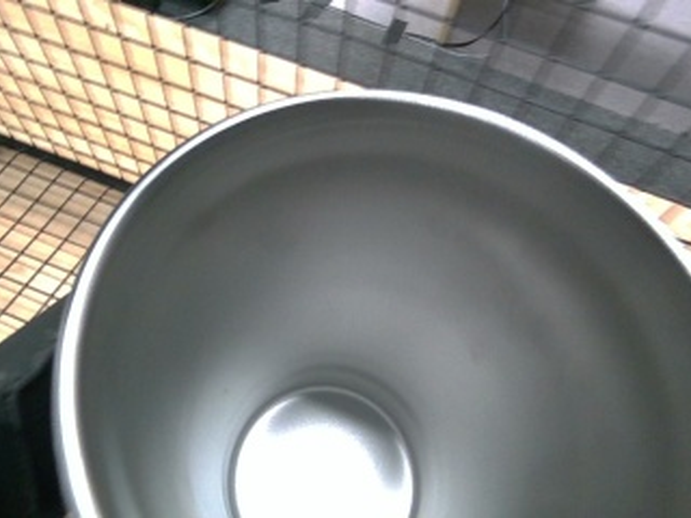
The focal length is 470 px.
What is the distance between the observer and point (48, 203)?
0.221 meters

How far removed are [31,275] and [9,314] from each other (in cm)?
1.9

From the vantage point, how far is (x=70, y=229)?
21.6 cm

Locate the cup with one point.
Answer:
(398, 301)

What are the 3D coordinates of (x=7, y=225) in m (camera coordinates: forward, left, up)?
(0.213, 0.157, 0.016)

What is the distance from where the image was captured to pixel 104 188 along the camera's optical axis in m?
0.228

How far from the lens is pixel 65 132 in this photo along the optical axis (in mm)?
220

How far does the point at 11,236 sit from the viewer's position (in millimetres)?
210

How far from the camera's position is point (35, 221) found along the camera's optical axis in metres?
0.216

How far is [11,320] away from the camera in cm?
19.1

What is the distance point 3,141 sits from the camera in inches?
9.15

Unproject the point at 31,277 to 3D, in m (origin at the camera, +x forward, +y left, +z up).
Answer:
(0.202, 0.138, -0.008)
